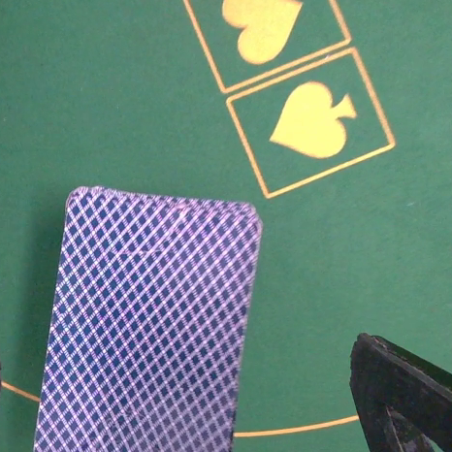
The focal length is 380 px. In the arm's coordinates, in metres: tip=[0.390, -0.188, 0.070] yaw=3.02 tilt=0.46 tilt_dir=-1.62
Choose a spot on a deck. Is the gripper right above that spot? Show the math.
Deck: pixel (151, 317)
Where the gripper would land: (178, 337)
Offset right in the picture ≈ -0.008 m
Offset up in the picture ≈ 0.006 m
Picture right, in the arm's axes = (cos(yaw), sin(yaw)) = (cos(3.02), sin(3.02)) = (-0.993, 0.121)
Picture up, in the arm's axes = (-sin(yaw), cos(yaw)) = (-0.121, -0.993)
Move = offset right × picture right + offset up × picture up = -0.008 × (-0.993, 0.121) + 0.006 × (-0.121, -0.993) = (0.007, -0.007) m
New position = tip + move = (0.390, -0.188) + (0.007, -0.007) = (0.397, -0.195) m
Distance to move = √(0.007² + (-0.007)²) = 0.010 m
Lined up (within 0.02 m)? 0.010 < 0.02, so yes
